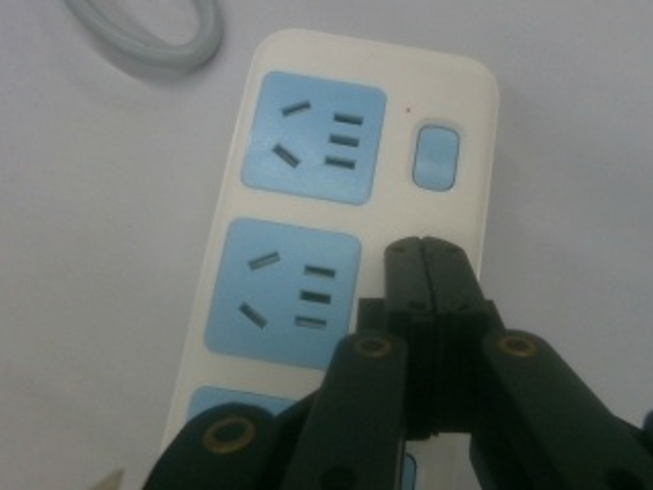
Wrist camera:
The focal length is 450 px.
how long the small blue switch is? 1.7 centimeters.
How wide do my fingers need to spread to hold the small blue switch? 1.1 centimeters.
